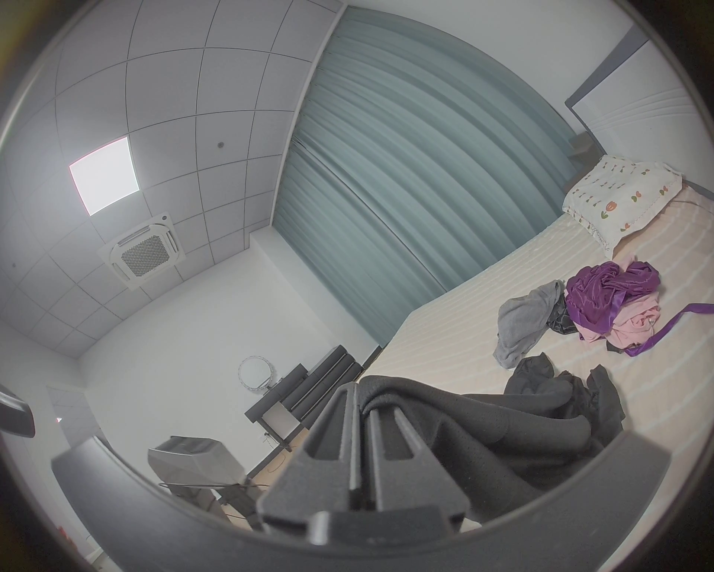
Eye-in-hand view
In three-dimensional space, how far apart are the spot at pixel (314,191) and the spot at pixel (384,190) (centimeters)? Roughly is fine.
approx 100 cm

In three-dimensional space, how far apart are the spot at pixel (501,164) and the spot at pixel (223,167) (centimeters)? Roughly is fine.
approx 261 cm

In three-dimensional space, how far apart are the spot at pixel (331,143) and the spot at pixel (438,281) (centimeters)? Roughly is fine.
approx 182 cm

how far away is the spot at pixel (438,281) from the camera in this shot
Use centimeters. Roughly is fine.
It's about 184 cm away.

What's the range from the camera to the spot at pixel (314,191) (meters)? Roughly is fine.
2.23 m.

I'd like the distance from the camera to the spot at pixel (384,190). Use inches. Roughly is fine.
It's roughly 67 in from the lens.

